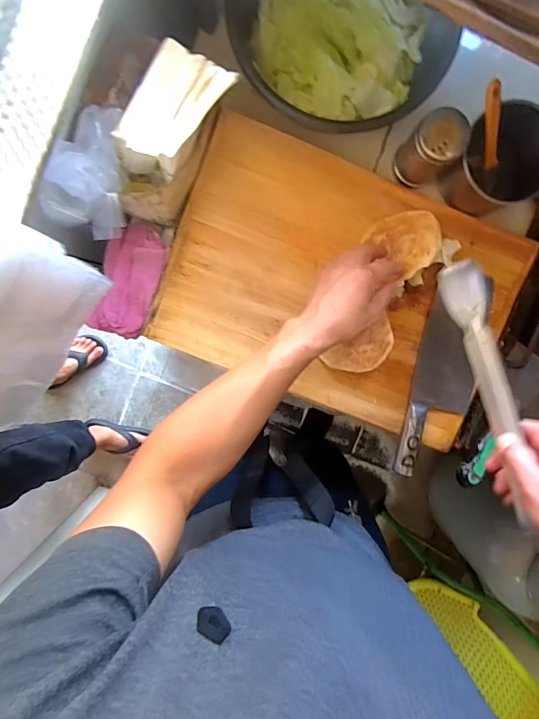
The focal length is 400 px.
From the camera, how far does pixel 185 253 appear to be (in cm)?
56.6

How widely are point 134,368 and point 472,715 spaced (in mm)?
1343

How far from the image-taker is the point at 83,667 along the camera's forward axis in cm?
20.5

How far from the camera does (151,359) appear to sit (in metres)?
1.421

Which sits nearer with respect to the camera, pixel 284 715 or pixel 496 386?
pixel 284 715

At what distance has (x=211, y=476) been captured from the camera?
407 millimetres

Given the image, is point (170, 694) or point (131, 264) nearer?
point (170, 694)

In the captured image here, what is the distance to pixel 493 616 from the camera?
49.44 inches

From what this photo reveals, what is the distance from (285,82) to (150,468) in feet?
1.708

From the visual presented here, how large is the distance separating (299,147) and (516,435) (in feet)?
1.503

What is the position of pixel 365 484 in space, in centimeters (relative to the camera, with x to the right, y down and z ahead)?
(35.4, 46.2, 147.4)

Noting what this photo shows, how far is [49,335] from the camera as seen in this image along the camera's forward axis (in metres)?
0.354

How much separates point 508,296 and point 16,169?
2.067 feet

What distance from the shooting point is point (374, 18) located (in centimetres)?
49.4

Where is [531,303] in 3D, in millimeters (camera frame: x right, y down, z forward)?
(386, -83, 574)

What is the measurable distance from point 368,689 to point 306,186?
0.547 metres

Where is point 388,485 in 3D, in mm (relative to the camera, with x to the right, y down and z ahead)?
(440, 462, 1465)

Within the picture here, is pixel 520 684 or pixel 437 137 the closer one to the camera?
pixel 437 137

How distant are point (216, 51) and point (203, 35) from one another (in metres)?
0.027

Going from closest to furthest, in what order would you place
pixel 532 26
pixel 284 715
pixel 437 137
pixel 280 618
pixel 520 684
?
1. pixel 284 715
2. pixel 280 618
3. pixel 532 26
4. pixel 437 137
5. pixel 520 684

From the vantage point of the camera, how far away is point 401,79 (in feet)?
1.752

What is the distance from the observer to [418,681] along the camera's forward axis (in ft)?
0.918

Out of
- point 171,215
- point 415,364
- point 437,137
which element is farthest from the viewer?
point 415,364
